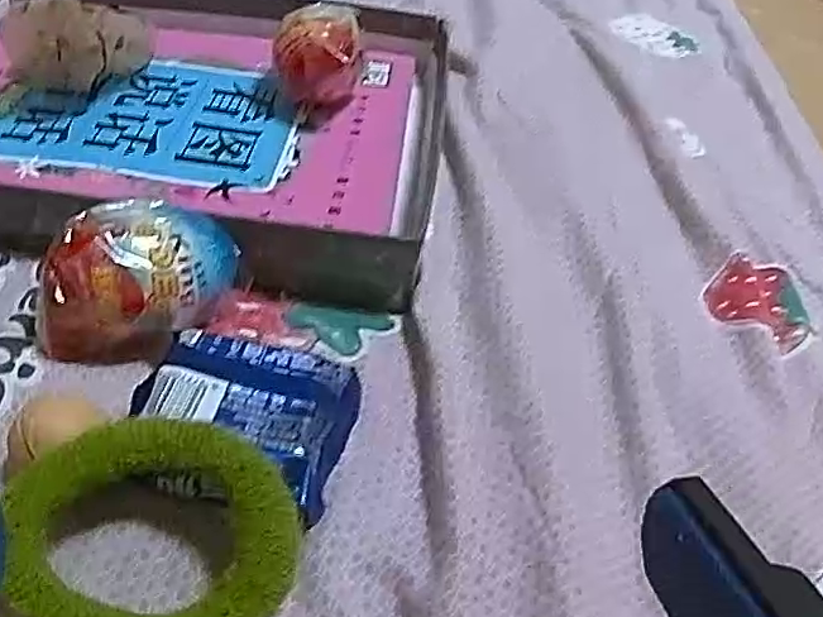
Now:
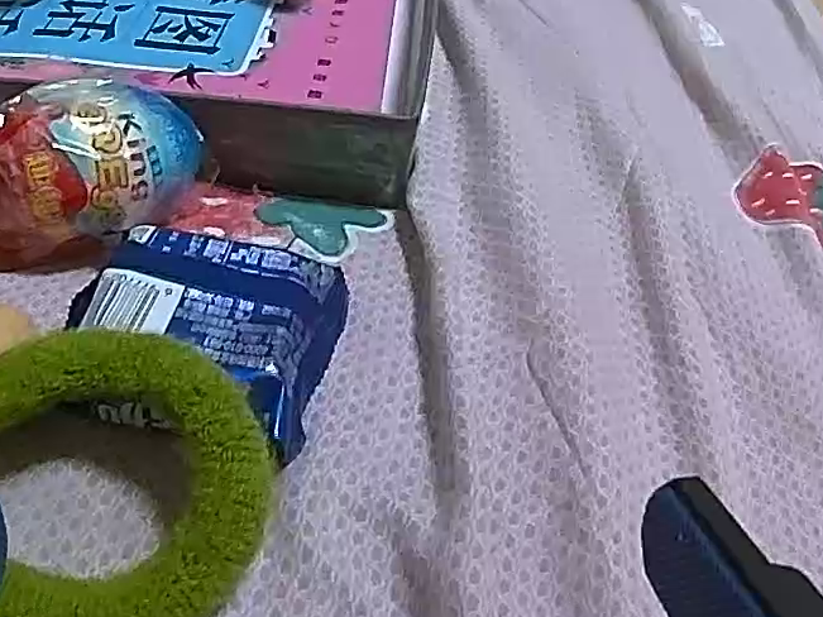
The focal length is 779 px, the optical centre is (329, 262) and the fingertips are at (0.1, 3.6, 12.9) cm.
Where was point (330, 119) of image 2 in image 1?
[347, 237]
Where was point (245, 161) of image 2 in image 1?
[275, 271]
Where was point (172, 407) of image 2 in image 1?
[222, 480]
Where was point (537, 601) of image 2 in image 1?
out of view
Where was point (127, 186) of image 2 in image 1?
[177, 295]
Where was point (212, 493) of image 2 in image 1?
[254, 546]
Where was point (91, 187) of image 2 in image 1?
[148, 295]
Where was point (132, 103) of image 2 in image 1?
[181, 223]
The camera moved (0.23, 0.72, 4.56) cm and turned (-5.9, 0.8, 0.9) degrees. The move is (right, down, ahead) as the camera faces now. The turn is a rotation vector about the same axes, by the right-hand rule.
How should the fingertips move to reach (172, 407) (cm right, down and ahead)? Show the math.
In image 1: (222, 480)
Lens distortion: small
Without the rotation = (222, 480) rotated by (5.9, -0.8, -0.9) degrees = (216, 398)
Parallax in x = 216 - 172 = 44 px
Pixels from centre = 216 - 329 = -113 px
Depth = (focal length * move right - pixels from centre * move ahead) / parallax = (779 * 0.23 - (-113) * 4.56) / 44 = (179.17 - (-515.28)) / 44 = 694.45 / 44 = 15.8 cm
Right of the camera = (x - centre x) * depth / focal length = (172 - 329) * 15.8 / 779 = -3.2 cm
Down from the camera = (y - centre y) * depth / focal length = (407 - 262) * 15.8 / 779 = 2.9 cm
From the fingertips = (right, down, depth) - fingertips = (-3.2, 2.9, 15.8) - (0.1, 3.6, 12.9) = (-3.3, -0.7, 2.9) cm
Between the fingers? no
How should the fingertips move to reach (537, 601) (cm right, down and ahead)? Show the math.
In image 1: out of view, so can't triangulate
Depth by eye ≈ 15.8 cm
Right of the camera ≈ 4.7 cm
Down from the camera ≈ 7.6 cm
From the fingertips = (right, down, depth) - fingertips = (4.7, 7.6, 15.8) - (0.1, 3.6, 12.9) = (4.6, 4.0, 2.9) cm
Between the fingers? no
